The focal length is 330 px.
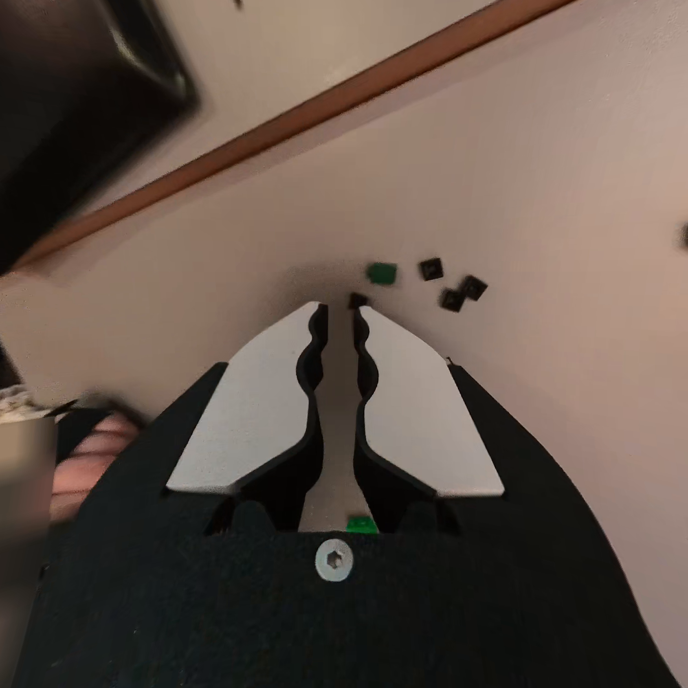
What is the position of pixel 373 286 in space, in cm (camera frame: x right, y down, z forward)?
(1.3, -2.8, 15.3)

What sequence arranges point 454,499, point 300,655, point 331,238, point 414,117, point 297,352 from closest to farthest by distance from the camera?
point 300,655, point 454,499, point 297,352, point 414,117, point 331,238

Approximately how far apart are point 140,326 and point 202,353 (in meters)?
0.051

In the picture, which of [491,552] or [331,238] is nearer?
[491,552]

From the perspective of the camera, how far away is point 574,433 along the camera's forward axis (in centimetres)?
14.8

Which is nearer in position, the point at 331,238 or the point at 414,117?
the point at 414,117

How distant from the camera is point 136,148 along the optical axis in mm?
141

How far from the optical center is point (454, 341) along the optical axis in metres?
0.150

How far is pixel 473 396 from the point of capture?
8.5 cm

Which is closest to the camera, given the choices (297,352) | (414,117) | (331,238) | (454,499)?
(454,499)

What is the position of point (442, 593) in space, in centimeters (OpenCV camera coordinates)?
(1.4, 3.5, 4.8)

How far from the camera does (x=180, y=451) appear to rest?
0.227 ft

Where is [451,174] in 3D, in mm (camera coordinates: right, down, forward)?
(42, -66, 126)

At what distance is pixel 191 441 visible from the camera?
0.071 meters

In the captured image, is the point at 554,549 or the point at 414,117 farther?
the point at 414,117

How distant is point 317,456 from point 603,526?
16.3cm

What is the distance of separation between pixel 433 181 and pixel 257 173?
0.266 ft

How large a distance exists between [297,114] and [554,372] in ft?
0.485

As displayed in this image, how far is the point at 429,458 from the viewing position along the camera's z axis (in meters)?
0.070

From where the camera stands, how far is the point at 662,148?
0.104 meters

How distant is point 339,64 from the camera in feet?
0.355

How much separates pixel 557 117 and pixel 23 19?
21.3 centimetres

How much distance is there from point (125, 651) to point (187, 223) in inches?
7.04
